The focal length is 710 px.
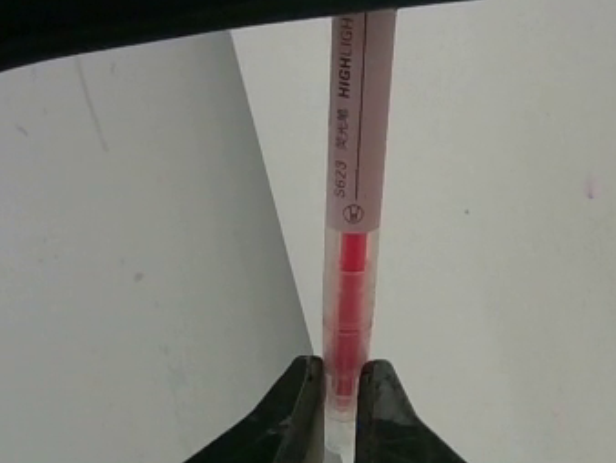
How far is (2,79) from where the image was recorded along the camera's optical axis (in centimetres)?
72.3

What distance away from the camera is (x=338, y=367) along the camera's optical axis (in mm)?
144

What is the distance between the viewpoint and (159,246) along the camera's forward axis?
722 mm

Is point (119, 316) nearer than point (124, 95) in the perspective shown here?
Yes

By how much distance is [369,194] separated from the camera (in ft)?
0.42

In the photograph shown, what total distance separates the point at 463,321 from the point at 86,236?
44.7 centimetres

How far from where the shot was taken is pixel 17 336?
0.67m

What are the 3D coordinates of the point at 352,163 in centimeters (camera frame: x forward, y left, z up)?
(12.6, -0.8, 1.2)

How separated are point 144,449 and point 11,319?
0.558ft

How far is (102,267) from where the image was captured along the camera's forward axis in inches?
27.67

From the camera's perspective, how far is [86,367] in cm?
67.6

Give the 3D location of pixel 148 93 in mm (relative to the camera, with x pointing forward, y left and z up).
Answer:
(756, 161, 138)

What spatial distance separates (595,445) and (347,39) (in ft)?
0.76

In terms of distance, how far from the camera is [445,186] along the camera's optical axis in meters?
0.37

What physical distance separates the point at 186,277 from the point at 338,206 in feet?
1.99

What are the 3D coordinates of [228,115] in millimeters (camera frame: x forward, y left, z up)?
(772, 82, 120)

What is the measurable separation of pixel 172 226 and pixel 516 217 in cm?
47.6

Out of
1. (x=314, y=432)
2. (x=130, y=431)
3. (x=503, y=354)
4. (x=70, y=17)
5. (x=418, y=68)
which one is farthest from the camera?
(x=130, y=431)

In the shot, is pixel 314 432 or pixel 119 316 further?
pixel 119 316

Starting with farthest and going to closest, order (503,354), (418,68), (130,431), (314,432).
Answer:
(130,431) → (418,68) → (503,354) → (314,432)

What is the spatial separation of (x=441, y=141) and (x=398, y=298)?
0.404 feet

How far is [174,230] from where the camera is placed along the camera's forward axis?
0.73 metres
